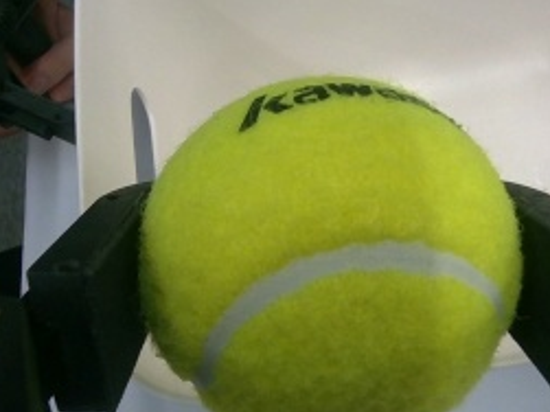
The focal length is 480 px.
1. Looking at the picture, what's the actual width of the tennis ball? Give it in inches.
about 2.4 in
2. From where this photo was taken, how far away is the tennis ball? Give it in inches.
about 2.6 in
